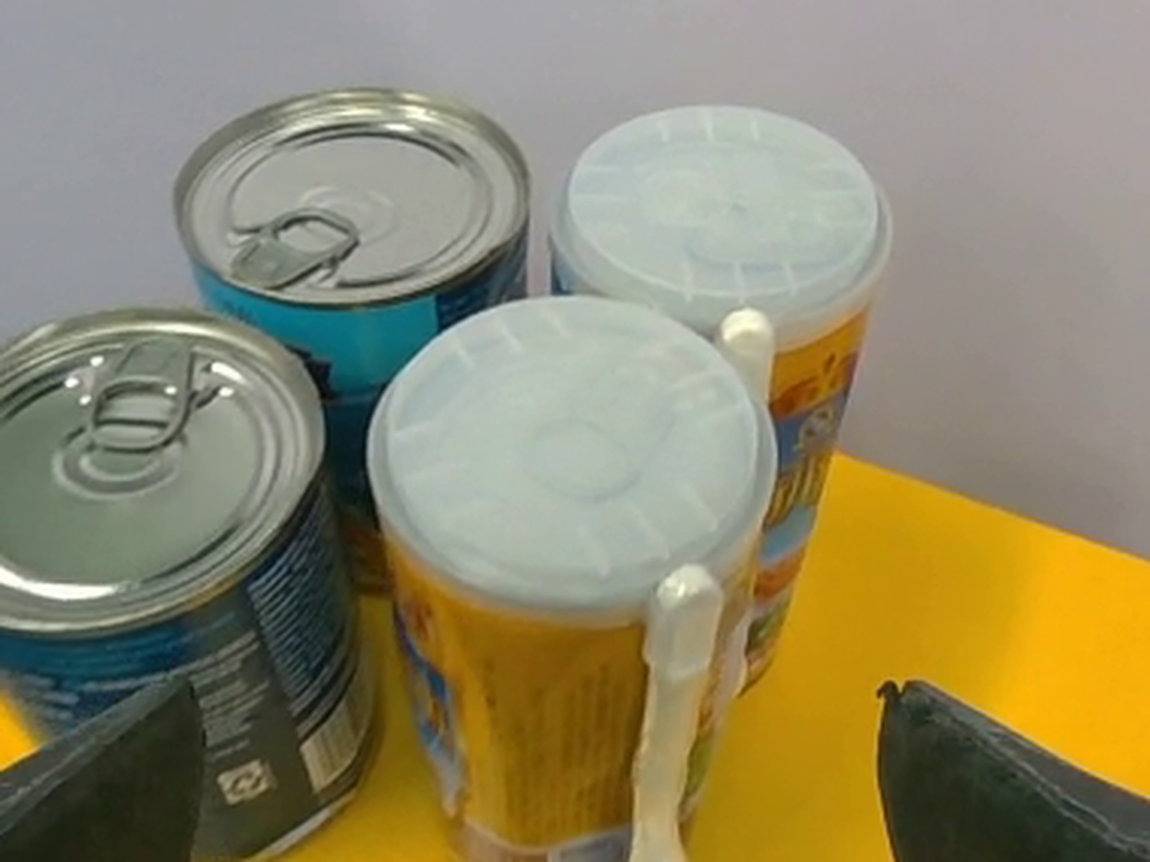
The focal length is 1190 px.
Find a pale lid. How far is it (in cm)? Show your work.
Pixel: (567, 449)
Edges: (370, 453), (770, 453)
Apparent size = 770 - 370 = 400 px
Physical size ~ 6.4 cm
Distance = focal length * physical size / apparent size = 1190 * 6.4 / 400 = 19.0 cm
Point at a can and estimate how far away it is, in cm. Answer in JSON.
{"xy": [110, 509], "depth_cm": 22.8}
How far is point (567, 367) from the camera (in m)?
0.20
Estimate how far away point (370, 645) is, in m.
0.31
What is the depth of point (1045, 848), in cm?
9.9
